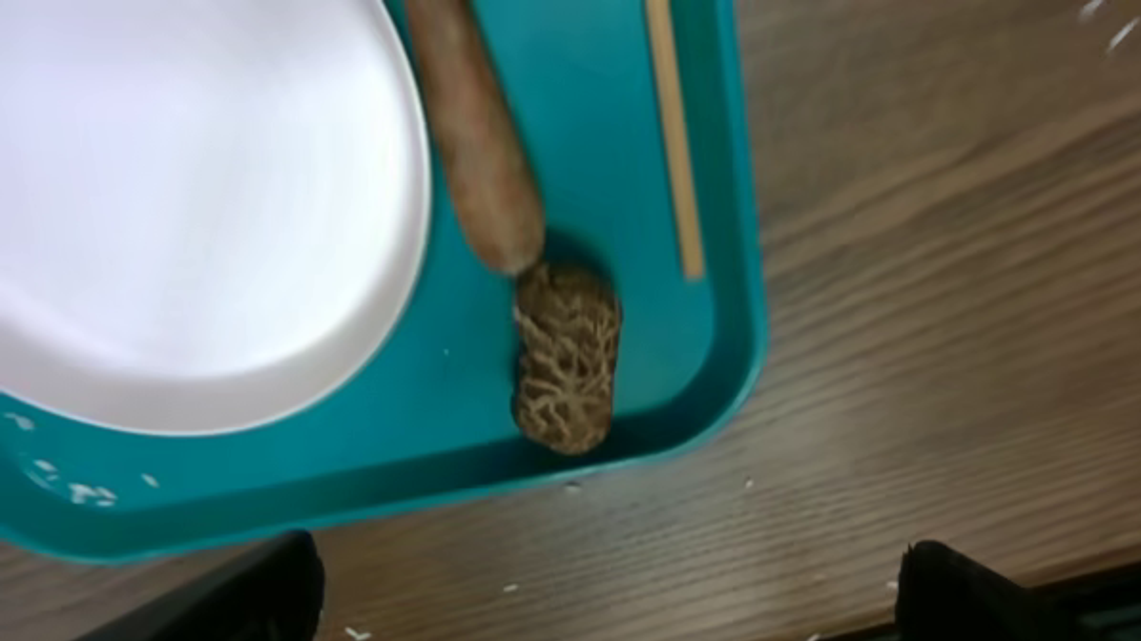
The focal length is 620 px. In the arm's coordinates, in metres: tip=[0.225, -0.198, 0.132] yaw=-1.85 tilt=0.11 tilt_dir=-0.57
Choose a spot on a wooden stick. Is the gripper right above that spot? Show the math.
Wooden stick: pixel (680, 182)
Spot straight below the gripper: (599, 331)
Gap right in the picture ≈ 0.027 m
Gap up in the picture ≈ 0.045 m
Picture right, in the arm's axes = (cos(yaw), sin(yaw)) = (cos(-1.85), sin(-1.85)) = (-0.276, -0.961)
Picture up, in the arm's axes = (-sin(yaw), cos(yaw)) = (0.961, -0.276)
Move = gap right × picture right + gap up × picture up = 0.027 × (-0.276, -0.961) + 0.045 × (0.961, -0.276) = (0.036, -0.038) m
Target = tip + move = (0.225, -0.198) + (0.036, -0.038) = (0.261, -0.236) m
Length of the move = √(0.036² + (-0.038)²) = 0.052 m
Lined up (within 0.02 m)? 0.052 ≥ 0.02, so no
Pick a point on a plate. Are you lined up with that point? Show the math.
Plate: pixel (218, 178)
Spot straight below the gripper: (599, 331)
Gap right in the picture ≈ -0.123 m
Gap up in the picture ≈ 0.046 m
Picture right, in the arm's axes = (cos(yaw), sin(yaw)) = (cos(-1.85), sin(-1.85)) = (-0.276, -0.961)
Picture up, in the arm's axes = (-sin(yaw), cos(yaw)) = (0.961, -0.276)
Move = gap right × picture right + gap up × picture up = -0.123 × (-0.276, -0.961) + 0.046 × (0.961, -0.276) = (0.078, 0.106) m
Target = tip + move = (0.225, -0.198) + (0.078, 0.106) = (0.303, -0.092) m
Length of the move = √(0.078² + 0.106²) = 0.132 m
Lined up (within 0.02 m)? 0.132 ≥ 0.02, so no
